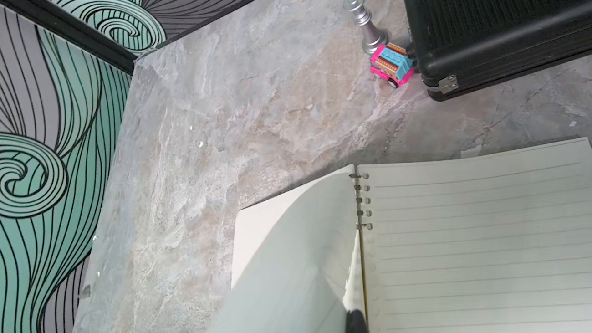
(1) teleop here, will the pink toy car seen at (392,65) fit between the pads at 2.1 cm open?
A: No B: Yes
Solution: A
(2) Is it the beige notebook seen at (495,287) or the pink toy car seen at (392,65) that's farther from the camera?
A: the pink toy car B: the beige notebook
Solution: A
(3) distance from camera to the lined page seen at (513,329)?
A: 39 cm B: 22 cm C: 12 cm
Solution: B
